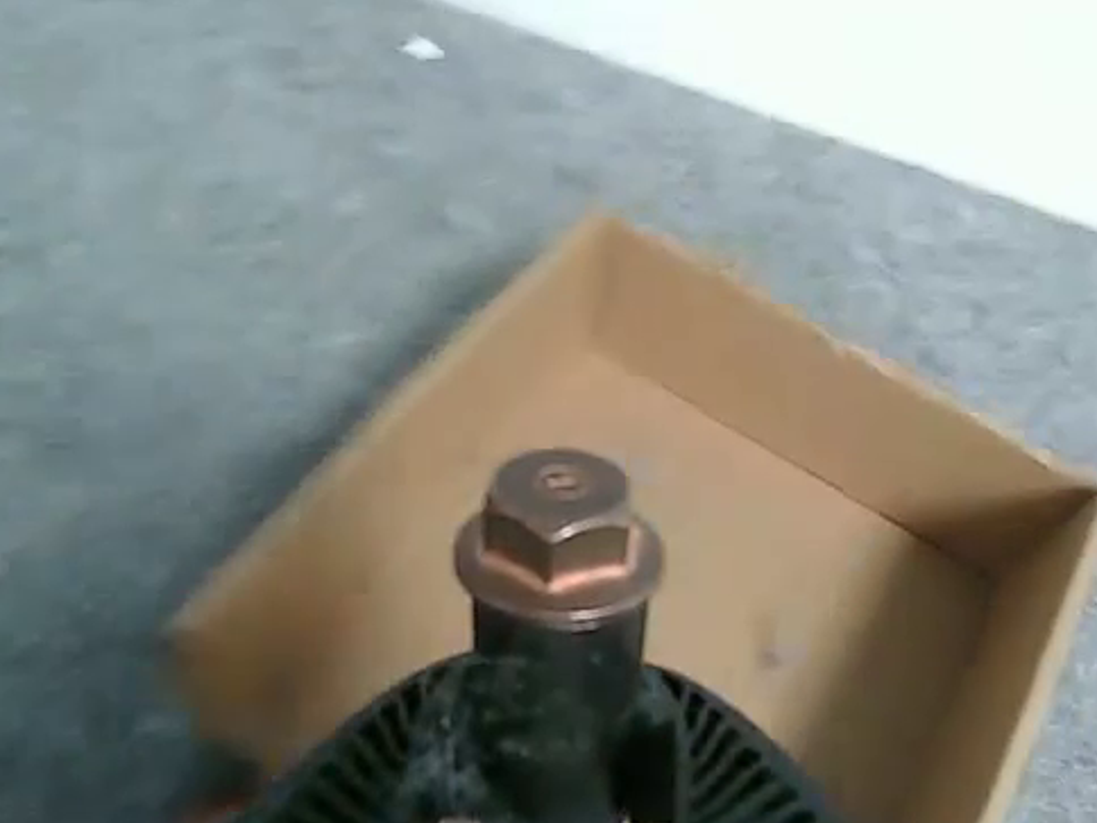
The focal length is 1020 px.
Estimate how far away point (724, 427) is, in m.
0.302
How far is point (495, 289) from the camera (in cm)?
31.9
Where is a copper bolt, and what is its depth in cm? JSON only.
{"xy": [556, 552], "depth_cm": 9.6}
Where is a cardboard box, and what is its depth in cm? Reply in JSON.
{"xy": [878, 577], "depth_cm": 28.3}
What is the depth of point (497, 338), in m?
0.248
